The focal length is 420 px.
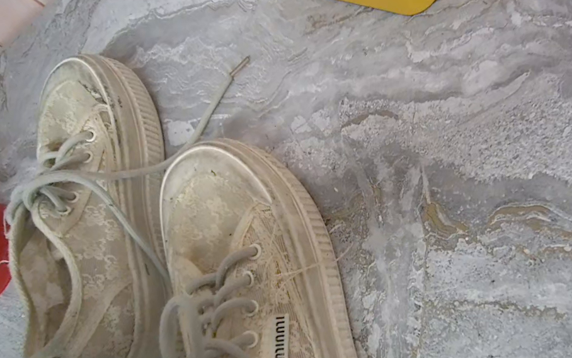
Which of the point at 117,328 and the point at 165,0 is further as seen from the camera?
the point at 165,0

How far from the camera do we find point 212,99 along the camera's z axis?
1.193ft

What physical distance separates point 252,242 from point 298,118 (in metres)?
0.103

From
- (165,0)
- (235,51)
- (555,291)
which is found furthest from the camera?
(165,0)

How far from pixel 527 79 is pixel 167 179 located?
9.12 inches

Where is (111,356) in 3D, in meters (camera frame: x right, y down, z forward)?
(-0.107, 0.106, 0.279)

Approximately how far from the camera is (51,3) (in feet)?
1.735

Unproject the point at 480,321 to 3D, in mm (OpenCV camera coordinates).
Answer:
(109, 74, 215)

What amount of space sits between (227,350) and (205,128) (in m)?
0.188

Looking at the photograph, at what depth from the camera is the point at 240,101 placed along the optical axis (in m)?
0.350

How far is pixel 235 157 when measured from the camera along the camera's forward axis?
0.894 ft

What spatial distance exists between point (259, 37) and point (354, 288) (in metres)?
0.199

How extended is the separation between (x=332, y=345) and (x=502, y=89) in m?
0.172

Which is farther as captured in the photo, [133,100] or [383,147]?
[133,100]

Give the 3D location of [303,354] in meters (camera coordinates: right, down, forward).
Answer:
(0.010, 0.087, 0.218)

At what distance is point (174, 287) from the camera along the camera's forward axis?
0.267m

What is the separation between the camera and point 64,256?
0.290 metres

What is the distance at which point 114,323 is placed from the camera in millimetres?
278

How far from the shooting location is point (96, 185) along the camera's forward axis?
0.314 m

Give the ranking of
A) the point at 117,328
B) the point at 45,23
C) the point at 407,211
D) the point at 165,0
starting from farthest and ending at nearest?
the point at 45,23
the point at 165,0
the point at 117,328
the point at 407,211

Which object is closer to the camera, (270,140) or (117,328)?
(117,328)

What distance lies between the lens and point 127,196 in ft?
1.048

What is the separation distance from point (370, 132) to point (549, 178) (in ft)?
0.378
